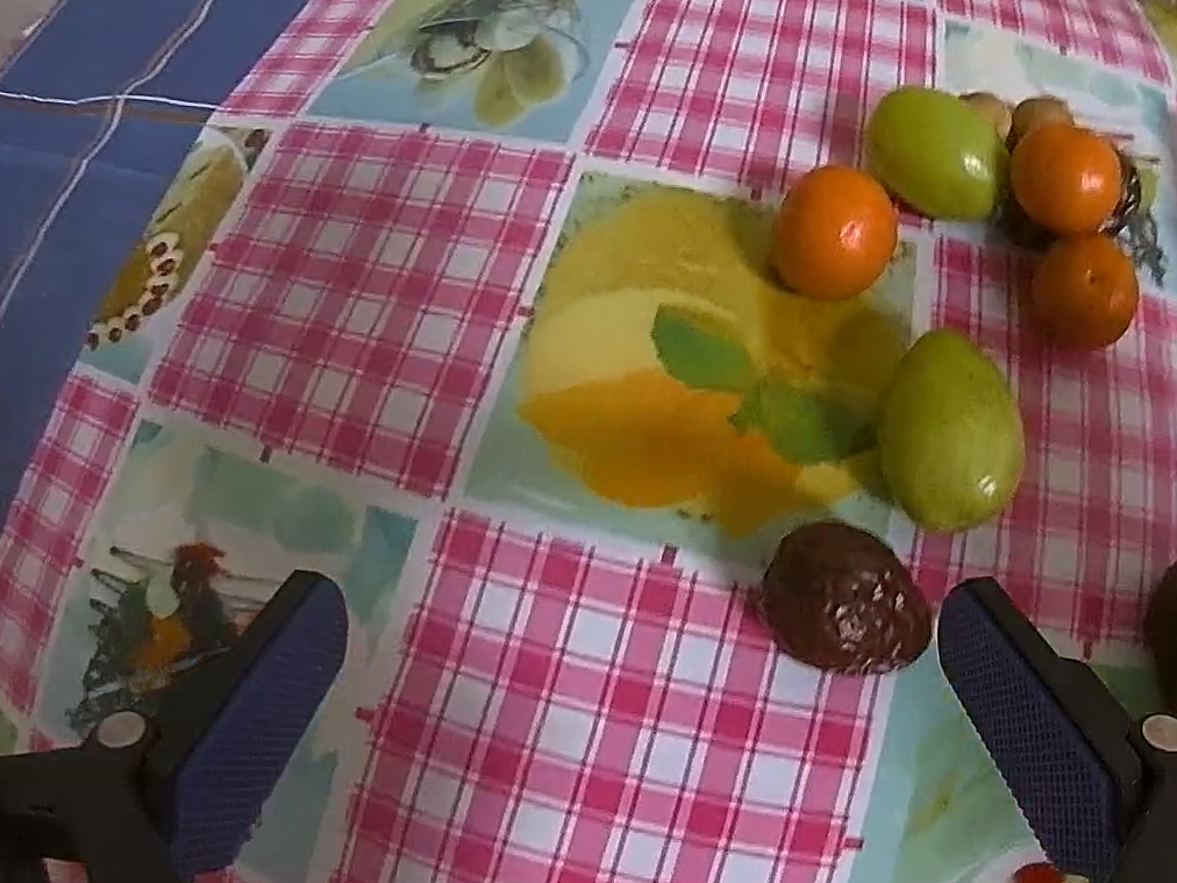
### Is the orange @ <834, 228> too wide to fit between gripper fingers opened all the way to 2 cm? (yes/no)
yes

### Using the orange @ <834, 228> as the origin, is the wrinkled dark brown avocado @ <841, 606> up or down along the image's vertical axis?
down

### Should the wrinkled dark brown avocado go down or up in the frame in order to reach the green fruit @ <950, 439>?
up

